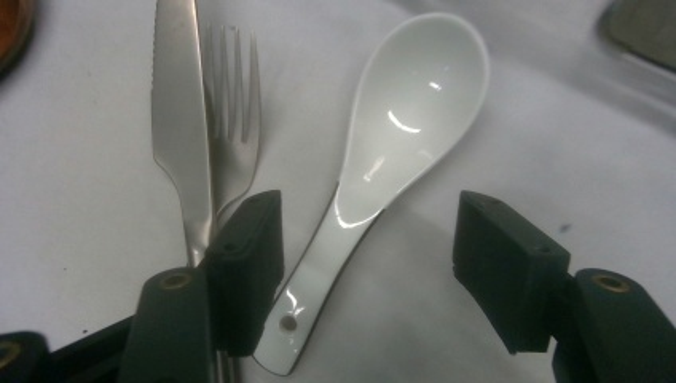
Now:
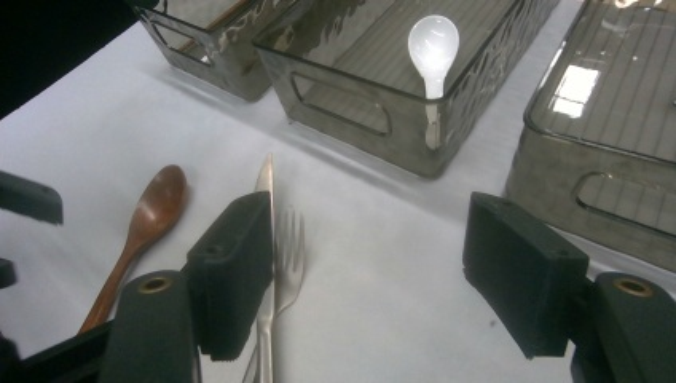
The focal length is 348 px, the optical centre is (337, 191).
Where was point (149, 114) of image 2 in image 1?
out of view
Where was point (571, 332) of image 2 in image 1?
on the gripper
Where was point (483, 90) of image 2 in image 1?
out of view
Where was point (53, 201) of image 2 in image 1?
out of view
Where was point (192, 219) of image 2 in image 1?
[54, 49]
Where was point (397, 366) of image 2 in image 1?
[414, 290]
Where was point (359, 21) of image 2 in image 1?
out of view
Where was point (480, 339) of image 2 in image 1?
hidden
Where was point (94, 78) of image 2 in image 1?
out of view
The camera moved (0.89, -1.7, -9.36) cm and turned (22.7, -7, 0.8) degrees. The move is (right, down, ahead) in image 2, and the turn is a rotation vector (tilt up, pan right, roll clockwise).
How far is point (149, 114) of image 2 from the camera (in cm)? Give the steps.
In image 1: out of view, so can't triangulate
Depth by eye ~ 35.8 cm
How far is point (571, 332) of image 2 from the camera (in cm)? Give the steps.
In image 1: it moves with the camera, so can't triangulate
Depth by eye ~ 7.0 cm
